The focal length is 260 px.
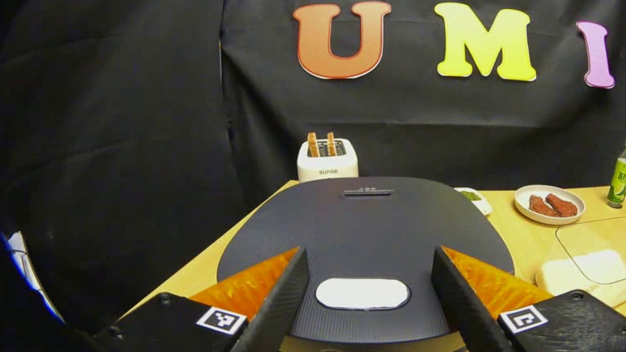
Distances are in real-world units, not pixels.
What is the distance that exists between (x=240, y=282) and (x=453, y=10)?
38.42 inches

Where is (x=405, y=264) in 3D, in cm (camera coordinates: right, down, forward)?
(6.0, 7.1, 16.1)

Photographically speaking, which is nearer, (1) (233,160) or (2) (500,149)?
(2) (500,149)

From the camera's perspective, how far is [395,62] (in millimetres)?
723

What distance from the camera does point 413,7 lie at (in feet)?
2.132

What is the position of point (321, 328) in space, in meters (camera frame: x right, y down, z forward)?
(-0.002, 0.096, 0.122)

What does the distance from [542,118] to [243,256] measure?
945 mm

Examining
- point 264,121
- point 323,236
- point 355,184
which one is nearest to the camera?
point 323,236

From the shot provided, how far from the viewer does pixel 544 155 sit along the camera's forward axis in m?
0.630

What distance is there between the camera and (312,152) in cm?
60.8

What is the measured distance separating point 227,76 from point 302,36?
0.325 metres

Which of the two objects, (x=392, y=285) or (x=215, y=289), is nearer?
(x=215, y=289)

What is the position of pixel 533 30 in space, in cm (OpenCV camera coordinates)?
(73.3, -57.2, 51.1)

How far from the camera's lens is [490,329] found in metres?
0.061

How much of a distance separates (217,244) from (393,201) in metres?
0.428

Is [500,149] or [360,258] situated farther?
[500,149]

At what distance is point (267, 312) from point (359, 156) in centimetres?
77.3

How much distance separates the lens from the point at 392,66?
0.729 metres

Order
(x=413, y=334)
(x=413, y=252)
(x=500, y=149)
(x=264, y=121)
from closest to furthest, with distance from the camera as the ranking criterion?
1. (x=413, y=334)
2. (x=413, y=252)
3. (x=500, y=149)
4. (x=264, y=121)

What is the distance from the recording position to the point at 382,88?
0.757m

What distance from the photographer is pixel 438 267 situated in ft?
0.443

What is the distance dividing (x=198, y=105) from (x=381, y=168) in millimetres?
683

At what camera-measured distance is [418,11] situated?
0.651 m
